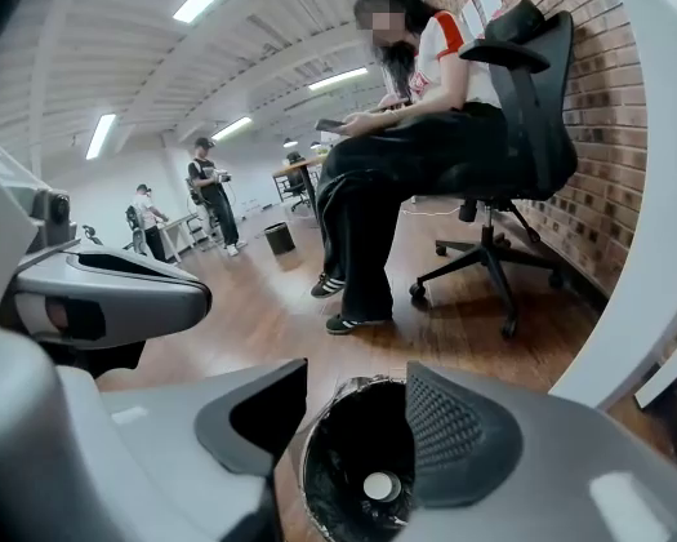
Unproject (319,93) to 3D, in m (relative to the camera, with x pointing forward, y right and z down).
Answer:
(3.538, -0.530, -4.033)

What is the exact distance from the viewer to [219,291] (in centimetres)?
144.9

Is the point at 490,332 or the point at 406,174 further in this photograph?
the point at 490,332

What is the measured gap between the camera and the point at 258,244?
234.3cm

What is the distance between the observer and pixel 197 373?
2.384 ft

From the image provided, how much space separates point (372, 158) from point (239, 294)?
1217mm

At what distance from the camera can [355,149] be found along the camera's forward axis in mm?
487

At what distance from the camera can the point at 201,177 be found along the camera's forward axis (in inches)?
77.51

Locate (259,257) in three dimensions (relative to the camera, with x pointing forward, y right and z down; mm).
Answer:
(1861, -771, -131)

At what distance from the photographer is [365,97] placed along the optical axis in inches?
141.30

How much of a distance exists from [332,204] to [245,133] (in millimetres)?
5287

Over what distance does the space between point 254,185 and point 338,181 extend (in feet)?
16.23

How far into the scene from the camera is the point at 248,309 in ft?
3.58

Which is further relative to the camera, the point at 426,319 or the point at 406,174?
the point at 426,319

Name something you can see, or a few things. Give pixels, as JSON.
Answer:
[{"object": "cup", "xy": [378, 487]}, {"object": "bin", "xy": [325, 461]}, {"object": "black office chair", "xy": [517, 112]}]

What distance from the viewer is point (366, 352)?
0.62 meters

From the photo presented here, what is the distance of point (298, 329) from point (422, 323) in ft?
1.66

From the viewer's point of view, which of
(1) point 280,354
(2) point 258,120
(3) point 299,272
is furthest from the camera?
(2) point 258,120
